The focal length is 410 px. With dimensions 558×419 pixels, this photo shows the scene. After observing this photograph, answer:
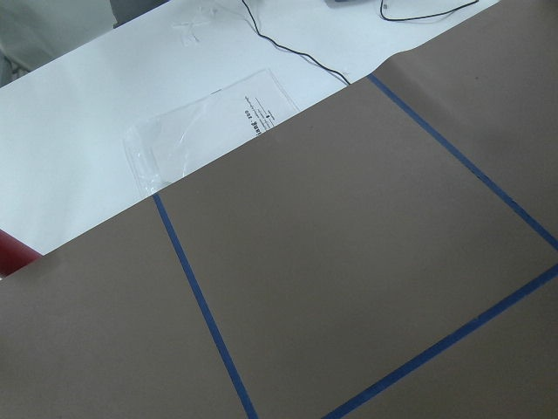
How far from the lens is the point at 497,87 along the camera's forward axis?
0.61m

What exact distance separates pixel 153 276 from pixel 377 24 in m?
0.71

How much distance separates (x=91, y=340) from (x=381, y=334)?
366 millimetres

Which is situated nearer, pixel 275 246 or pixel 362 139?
pixel 275 246

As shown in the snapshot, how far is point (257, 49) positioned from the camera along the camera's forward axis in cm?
90.7

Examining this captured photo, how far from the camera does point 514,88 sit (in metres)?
0.60

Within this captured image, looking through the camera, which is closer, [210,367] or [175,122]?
[210,367]

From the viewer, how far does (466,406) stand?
408 mm

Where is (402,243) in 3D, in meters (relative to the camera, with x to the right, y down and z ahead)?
(0.155, 0.040, 0.511)

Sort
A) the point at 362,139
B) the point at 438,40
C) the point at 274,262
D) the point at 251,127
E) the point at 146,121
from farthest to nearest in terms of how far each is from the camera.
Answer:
1. the point at 146,121
2. the point at 251,127
3. the point at 438,40
4. the point at 362,139
5. the point at 274,262

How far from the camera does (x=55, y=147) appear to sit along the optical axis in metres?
0.87

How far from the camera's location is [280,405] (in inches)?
17.47

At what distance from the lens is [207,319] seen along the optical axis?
510 millimetres

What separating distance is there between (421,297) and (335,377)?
5.34 inches

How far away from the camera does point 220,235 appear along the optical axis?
22.43 inches

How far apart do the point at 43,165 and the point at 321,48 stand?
64.0cm

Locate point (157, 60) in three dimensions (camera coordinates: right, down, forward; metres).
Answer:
(-0.288, -0.356, 0.956)

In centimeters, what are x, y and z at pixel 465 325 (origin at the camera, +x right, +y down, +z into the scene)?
(20.5, 12.5, 44.7)

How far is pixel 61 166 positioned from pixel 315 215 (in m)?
0.58

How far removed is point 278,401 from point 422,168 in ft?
1.16

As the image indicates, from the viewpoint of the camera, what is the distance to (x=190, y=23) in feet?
3.30

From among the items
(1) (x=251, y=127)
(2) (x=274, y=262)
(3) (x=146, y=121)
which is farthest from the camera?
(3) (x=146, y=121)

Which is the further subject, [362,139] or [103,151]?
[103,151]
